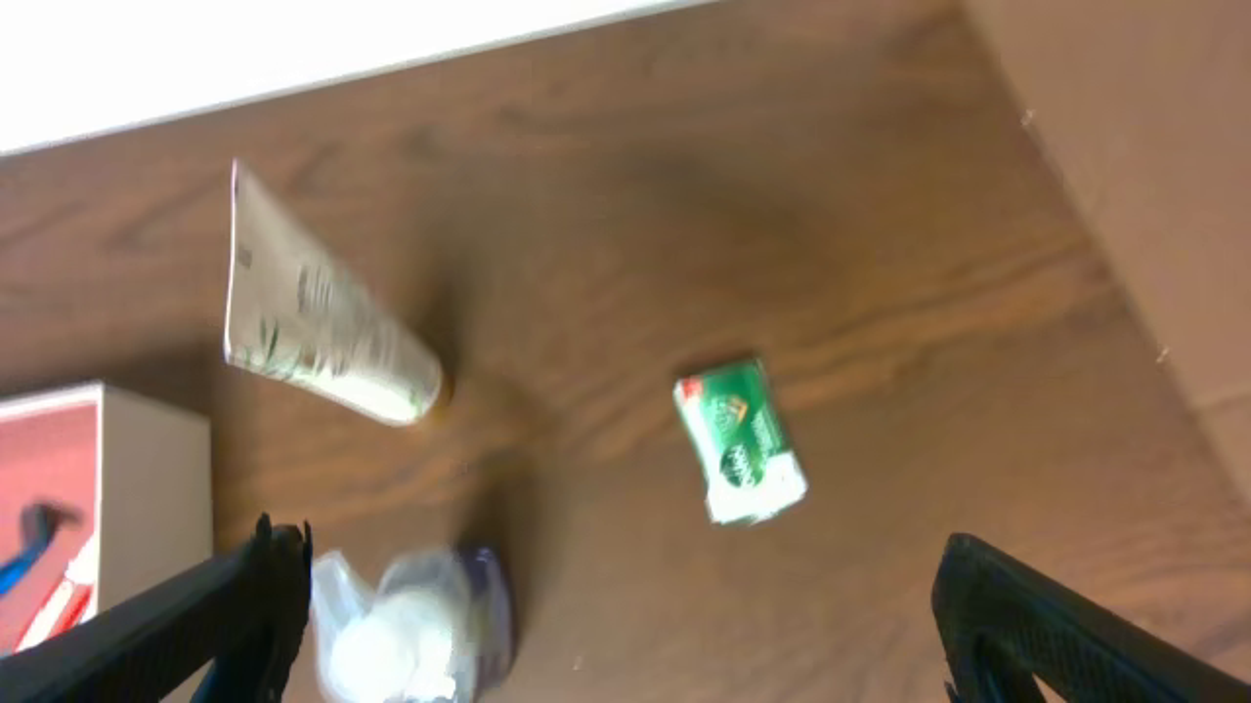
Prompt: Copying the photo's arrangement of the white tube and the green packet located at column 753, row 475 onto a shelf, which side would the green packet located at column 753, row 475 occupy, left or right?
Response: right

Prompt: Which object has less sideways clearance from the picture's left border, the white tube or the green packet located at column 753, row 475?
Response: the white tube

